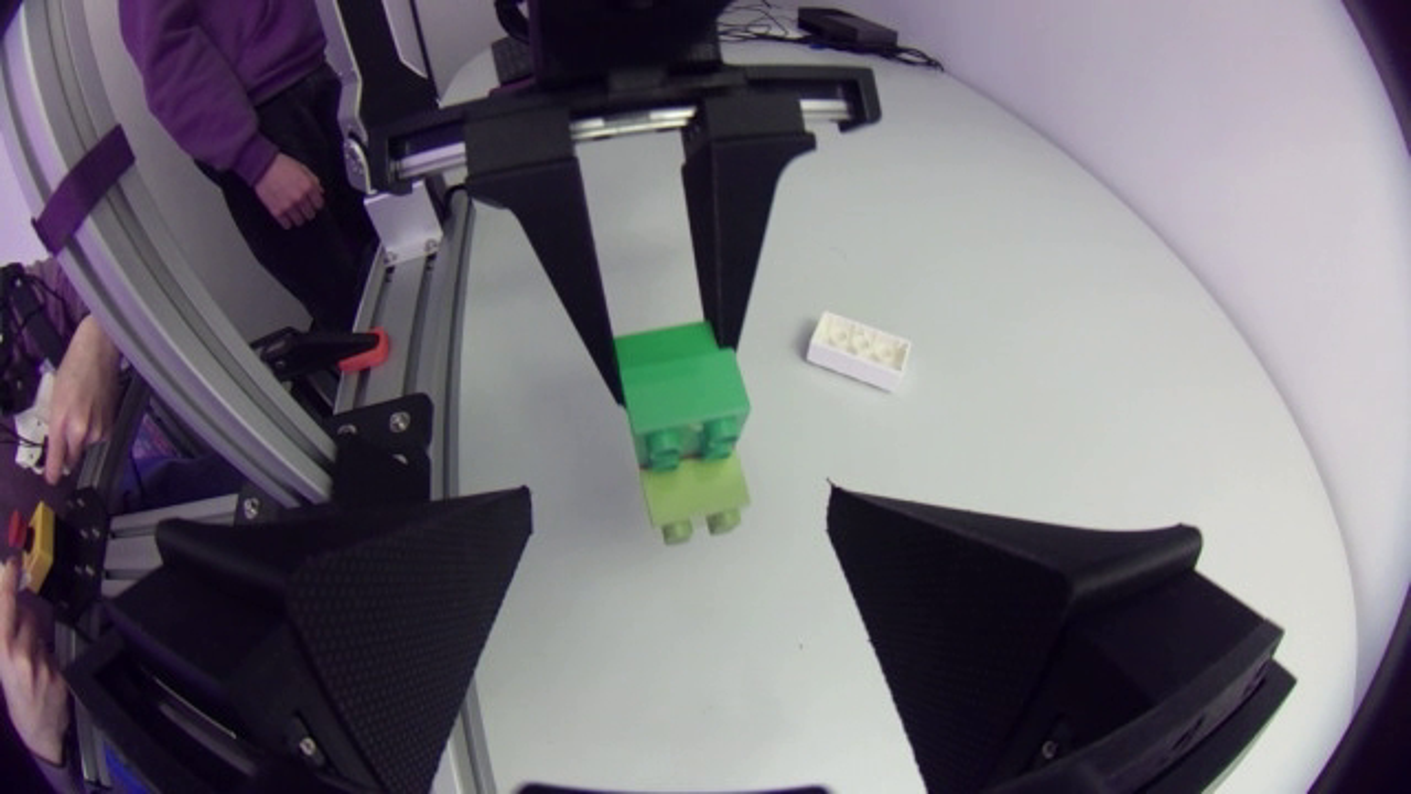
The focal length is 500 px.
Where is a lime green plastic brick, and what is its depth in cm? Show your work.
Pixel: (697, 492)
Opposite edges: (649, 509), (746, 487)
Size in the image = sqrt((746 - 649)**2 + (509 - 487)**2) = 99 px
Physical size ~ 3.0 cm
Depth = focal length * physical size / size in the image = 500 * 3.0 / 99 = 15.2 cm
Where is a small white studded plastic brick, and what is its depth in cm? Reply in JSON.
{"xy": [854, 351], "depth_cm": 31.1}
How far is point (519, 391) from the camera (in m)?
0.326
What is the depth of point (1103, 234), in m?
0.445
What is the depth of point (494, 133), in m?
0.116
